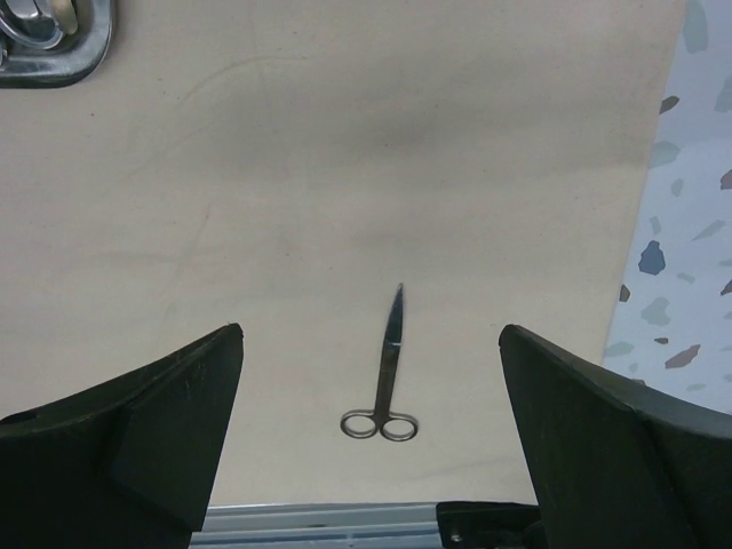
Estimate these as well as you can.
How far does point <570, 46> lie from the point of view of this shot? Around 16.4 cm
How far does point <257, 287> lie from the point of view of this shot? Around 23.7 cm
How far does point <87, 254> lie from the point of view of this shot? Around 22.7 cm
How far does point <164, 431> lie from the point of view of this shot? Around 9.4 cm
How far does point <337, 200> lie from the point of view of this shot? Around 20.5 cm
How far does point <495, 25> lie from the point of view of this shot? Around 16.1 cm
